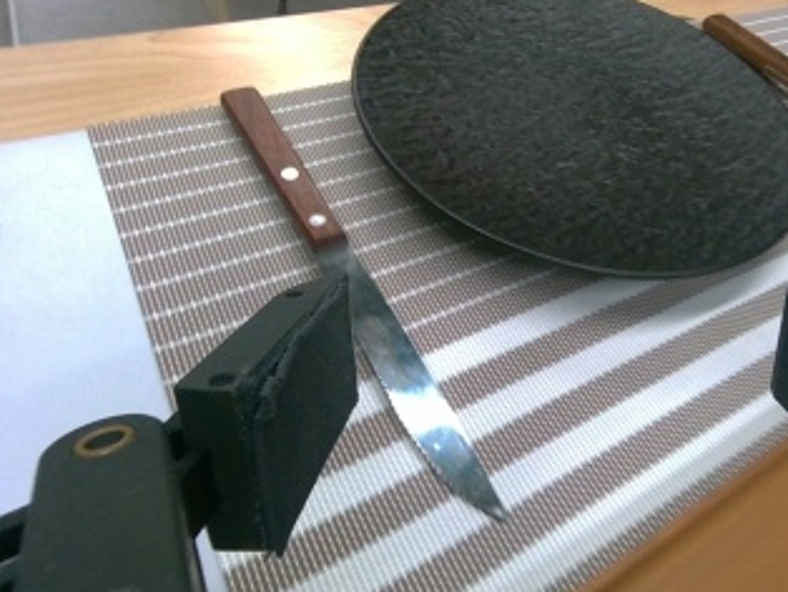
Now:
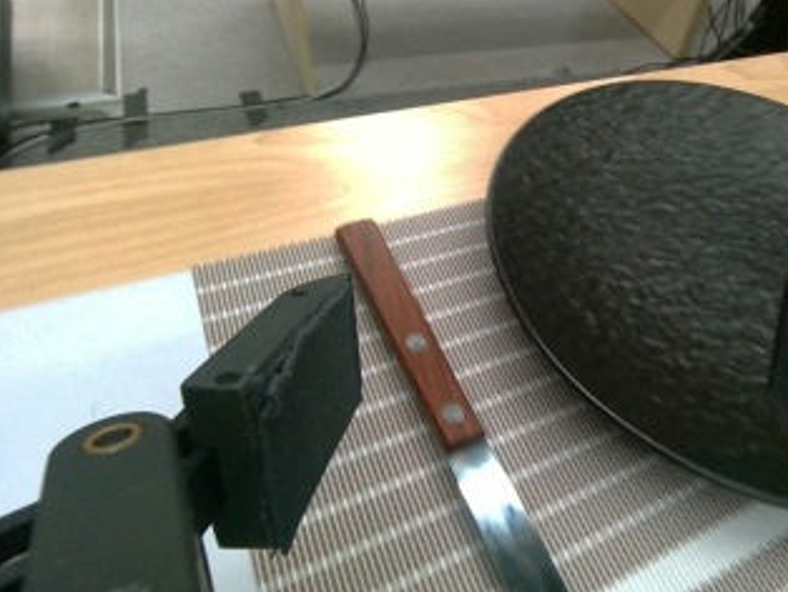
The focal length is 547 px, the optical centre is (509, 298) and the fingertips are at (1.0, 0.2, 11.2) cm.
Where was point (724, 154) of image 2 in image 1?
[575, 40]
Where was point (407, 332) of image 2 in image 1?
[283, 166]
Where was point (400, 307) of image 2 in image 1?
[277, 150]
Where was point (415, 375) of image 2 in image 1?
[288, 197]
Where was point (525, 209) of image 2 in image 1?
[389, 74]
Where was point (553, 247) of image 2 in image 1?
[413, 103]
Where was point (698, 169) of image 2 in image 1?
[552, 51]
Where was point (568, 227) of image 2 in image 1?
[429, 91]
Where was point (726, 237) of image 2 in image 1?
[572, 103]
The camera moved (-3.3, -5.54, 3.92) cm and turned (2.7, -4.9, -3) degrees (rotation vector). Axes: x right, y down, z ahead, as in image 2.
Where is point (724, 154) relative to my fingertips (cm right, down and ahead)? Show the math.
Same point in image 1: (575, 40)
Lens distortion: small
Without the rotation = (575, 40) rotated by (-2.7, 4.9, 3) degrees = (634, 72)
Parallax in x = 634 - 724 = -90 px
Pixels from centre = 634 - 509 = 125 px
Depth = (focal length · move right - pixels from centre · move ahead) / parallax = (547 · (-3.3) - 125 · 3.92) / (-90) = (-1805.1 - 490) / (-90) = -2295.1 / (-90) = 25.5 cm
Right of the camera = (x - centre x) · depth / focal length = (724 - 509) · 25.5 / 547 = 10.0 cm
Down from the camera = (y - centre y) · depth / focal length = (154 - 298) · 25.5 / 547 = -6.7 cm
Offset = (right, down, depth) - fingertips = (10.0, -6.7, 25.5) - (1.0, 0.2, 11.2) = (9.0, -6.9, 14.3) cm
Between the fingers? no
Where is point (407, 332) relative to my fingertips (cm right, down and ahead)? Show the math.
Same point in image 1: (283, 166)
Lens distortion: small
Without the rotation = (283, 166) rotated by (-2.7, 4.9, 3) degrees = (344, 187)
Parallax in y = 187 - 332 = -145 px
Pixels from centre = 187 - 298 = -111 px
Depth = (focal length · move down - pixels from centre · move ahead) / parallax = (547 · (-5.54) - (-111) · 3.92) / (-145) = (-3030.38 - (-435.12)) / (-145) = -2595.26 / (-145) = 17.9 cm
Right of the camera = (x - centre x) · depth / focal length = (407 - 509) · 17.9 / 547 = -3.3 cm
Down from the camera = (y - centre y) · depth / focal length = (332 - 298) · 17.9 / 547 = 1.1 cm
Offset = (right, down, depth) - fingertips = (-3.3, 1.1, 17.9) - (1.0, 0.2, 11.2) = (-4.3, 0.9, 6.7) cm
Between the fingers? no
